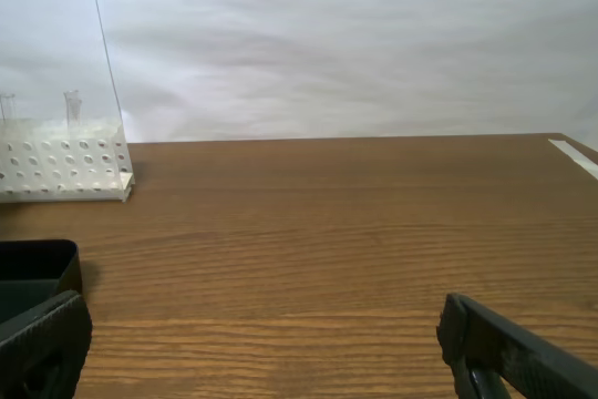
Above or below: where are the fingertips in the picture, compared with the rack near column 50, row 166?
below

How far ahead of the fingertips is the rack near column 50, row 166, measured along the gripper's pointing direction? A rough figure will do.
337 mm

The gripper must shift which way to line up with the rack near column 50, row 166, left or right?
left

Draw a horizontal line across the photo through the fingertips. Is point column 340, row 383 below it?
yes

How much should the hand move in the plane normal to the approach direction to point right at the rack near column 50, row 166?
left by 270 mm, down by 99 mm

